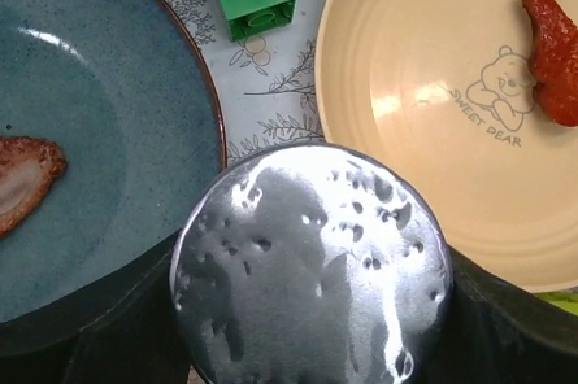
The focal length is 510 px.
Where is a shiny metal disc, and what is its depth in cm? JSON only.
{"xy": [312, 279], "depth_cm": 9.9}
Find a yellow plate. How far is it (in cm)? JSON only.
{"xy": [551, 205], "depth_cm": 25.6}
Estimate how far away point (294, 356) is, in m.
0.098
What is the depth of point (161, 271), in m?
0.108
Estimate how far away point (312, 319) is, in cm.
9.8
